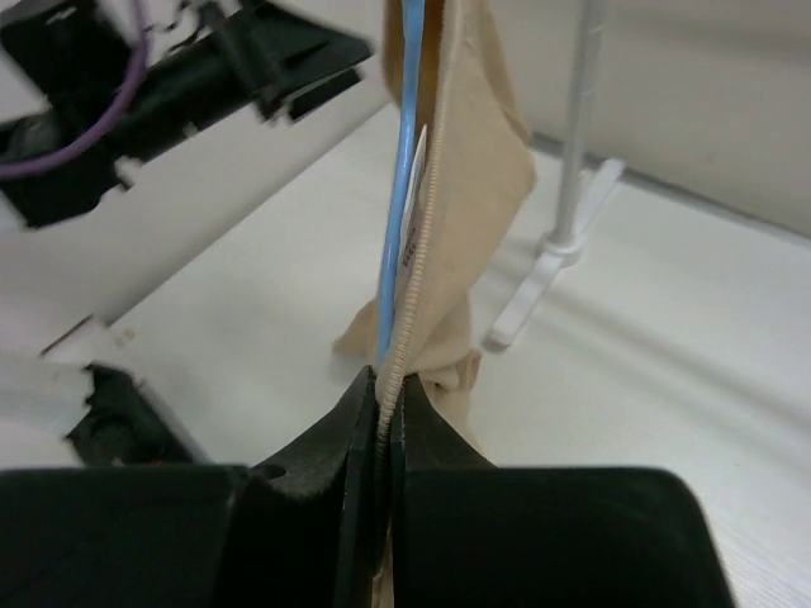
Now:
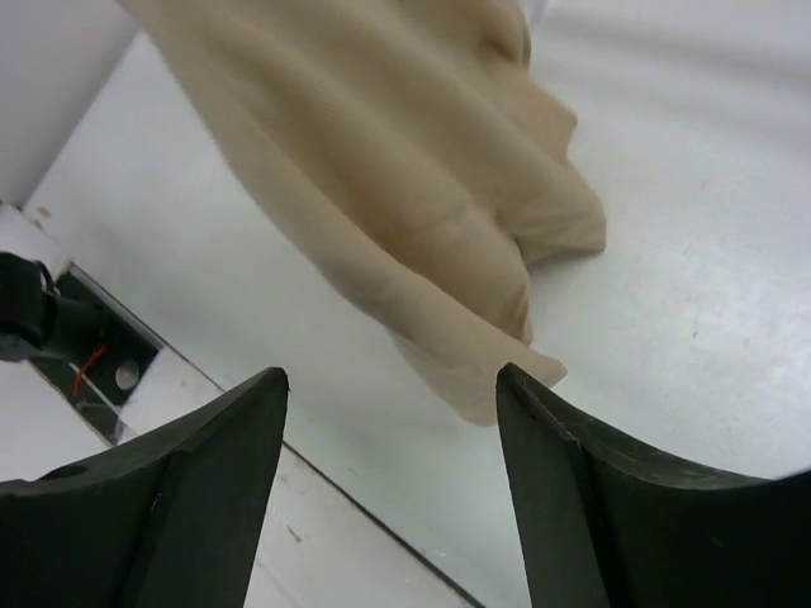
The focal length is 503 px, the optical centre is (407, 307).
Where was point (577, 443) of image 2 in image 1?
on the gripper
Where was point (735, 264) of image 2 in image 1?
hidden
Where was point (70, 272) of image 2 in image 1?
[140, 389]
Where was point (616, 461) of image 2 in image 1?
on the gripper
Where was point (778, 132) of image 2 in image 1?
[696, 409]
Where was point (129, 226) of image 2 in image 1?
[202, 366]
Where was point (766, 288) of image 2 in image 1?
hidden
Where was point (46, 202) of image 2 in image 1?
[129, 329]
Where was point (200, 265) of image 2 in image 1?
[259, 413]
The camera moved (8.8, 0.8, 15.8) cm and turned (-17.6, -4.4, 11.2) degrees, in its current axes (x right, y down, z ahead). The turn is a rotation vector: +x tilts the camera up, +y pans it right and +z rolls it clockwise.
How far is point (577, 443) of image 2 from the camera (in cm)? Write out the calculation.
Same point in image 1: it moves with the camera, so can't triangulate
Depth by eye ≈ 8.4 cm
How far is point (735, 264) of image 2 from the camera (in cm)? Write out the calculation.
Same point in image 1: hidden, so can't triangulate
Depth by eye ≈ 35.6 cm
